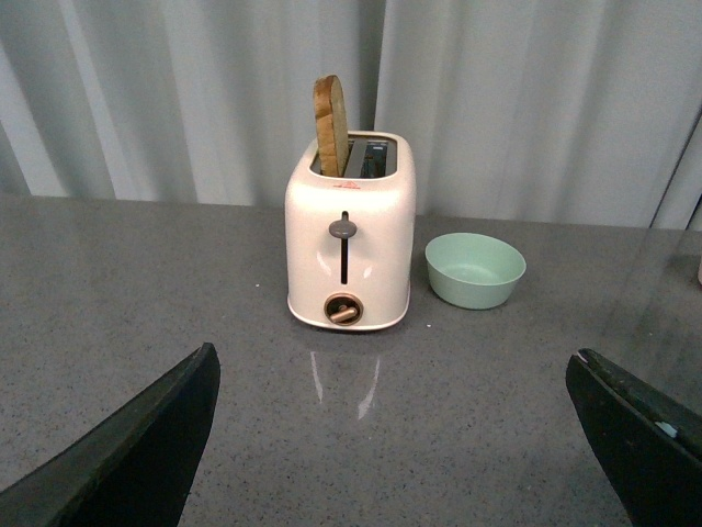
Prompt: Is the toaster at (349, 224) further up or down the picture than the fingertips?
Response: The toaster at (349, 224) is further up in the picture.

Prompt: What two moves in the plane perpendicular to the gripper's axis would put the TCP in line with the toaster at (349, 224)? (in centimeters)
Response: You'd move 0.9 cm to the left and 8.7 cm down.

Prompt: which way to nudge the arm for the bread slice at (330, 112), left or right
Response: Looks like left.

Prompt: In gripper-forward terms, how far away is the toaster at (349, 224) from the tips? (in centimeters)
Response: The toaster at (349, 224) is 27.1 cm ahead.

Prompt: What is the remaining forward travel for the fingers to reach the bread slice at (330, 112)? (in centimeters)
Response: 36.4 cm ahead.

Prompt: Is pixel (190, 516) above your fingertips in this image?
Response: No.

